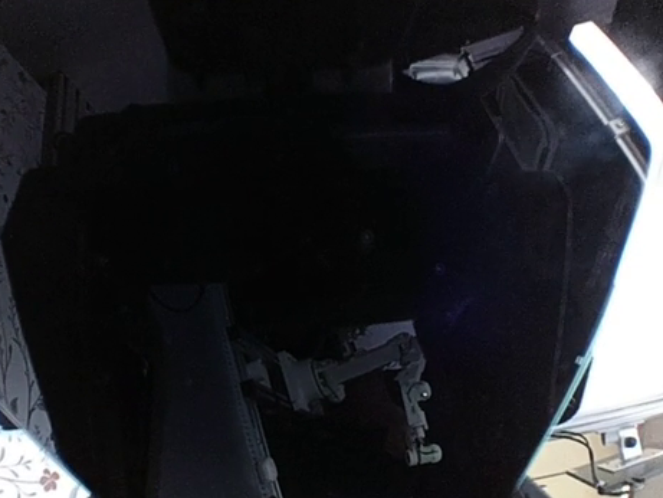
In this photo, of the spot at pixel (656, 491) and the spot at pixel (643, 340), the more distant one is the spot at pixel (656, 491).
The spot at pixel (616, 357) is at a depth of 742 mm.
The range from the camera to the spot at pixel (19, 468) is 258 mm.
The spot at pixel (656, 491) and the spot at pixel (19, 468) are 4854 mm apart.
